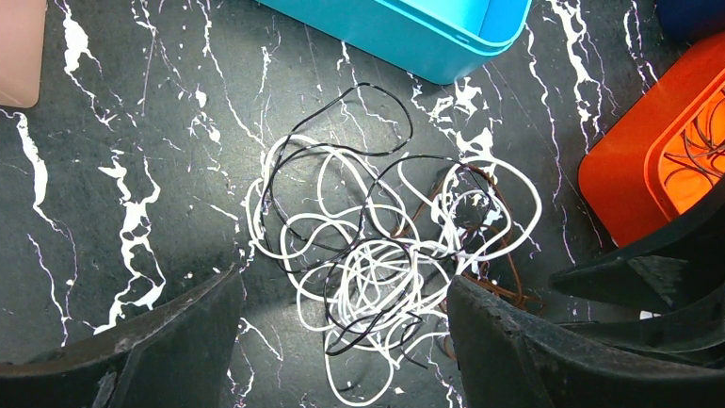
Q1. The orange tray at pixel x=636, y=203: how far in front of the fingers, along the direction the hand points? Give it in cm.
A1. 10.0 cm

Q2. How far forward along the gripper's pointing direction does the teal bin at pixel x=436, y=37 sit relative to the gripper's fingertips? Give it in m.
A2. 0.135 m

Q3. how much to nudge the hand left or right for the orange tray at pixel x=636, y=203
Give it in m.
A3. 0.191 m right

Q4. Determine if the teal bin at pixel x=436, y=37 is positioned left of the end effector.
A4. no

